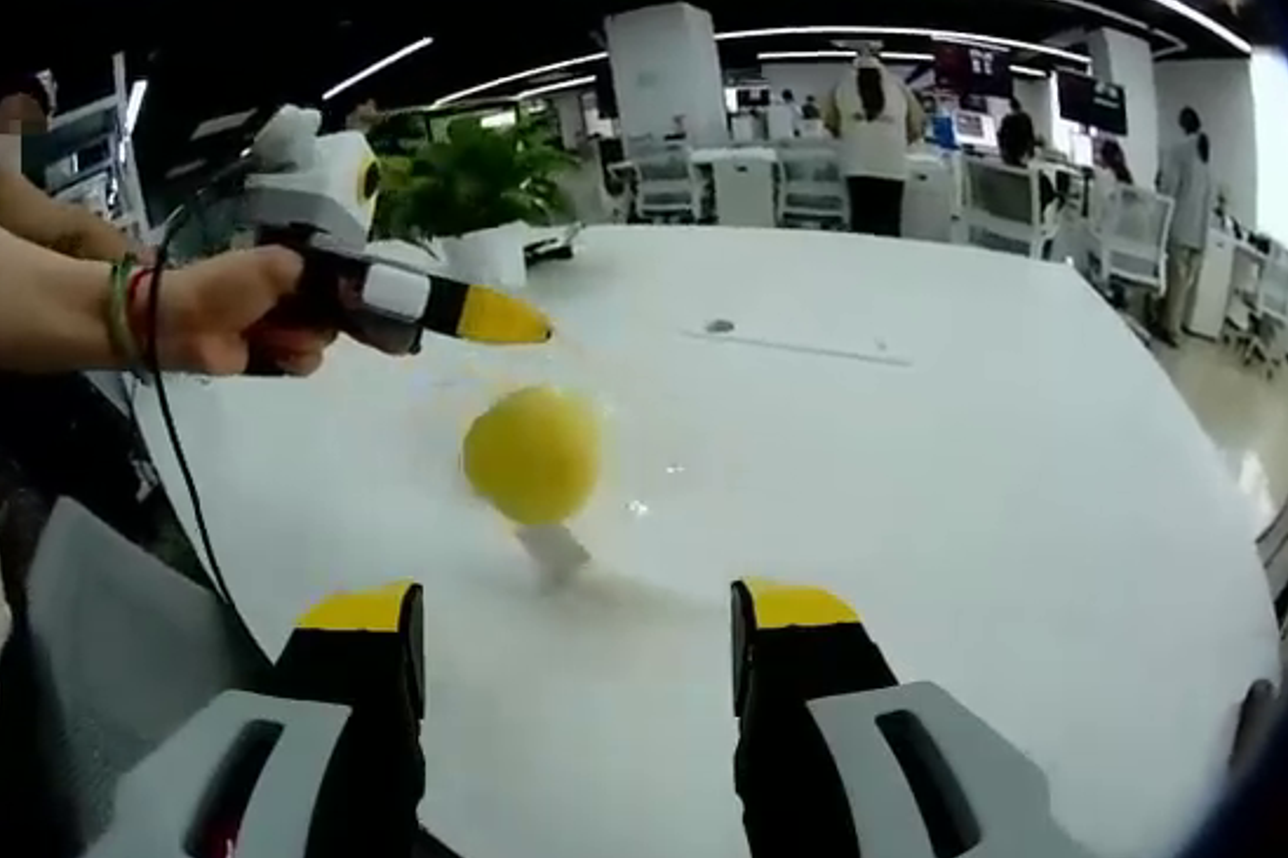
The true width of the blurred yellow blob is 3.1in.
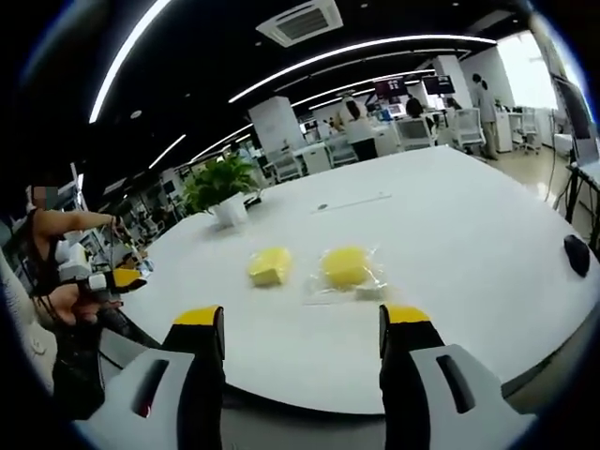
The true width of the bare block is 3.7in.
